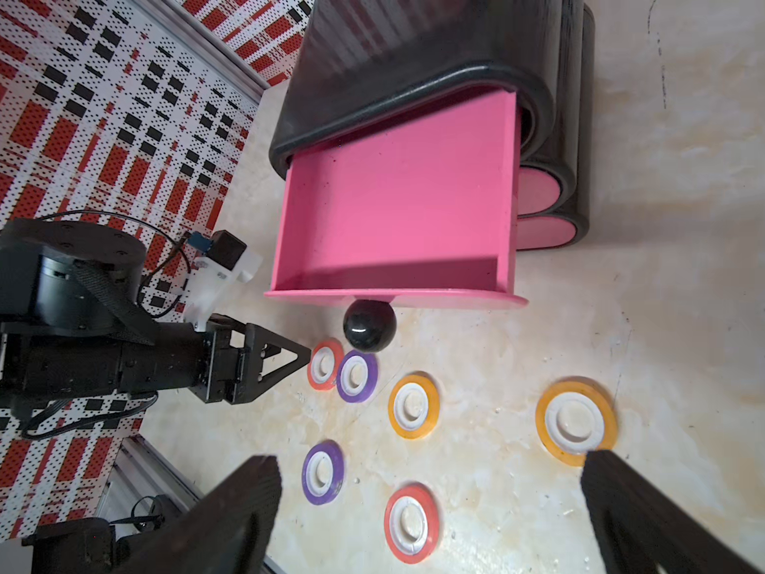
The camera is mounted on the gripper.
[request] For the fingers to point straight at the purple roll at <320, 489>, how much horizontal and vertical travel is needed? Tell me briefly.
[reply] 11.5 centimeters to the left and 24.7 centimeters down, then it's aligned.
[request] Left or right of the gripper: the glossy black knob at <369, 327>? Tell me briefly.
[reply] Left.
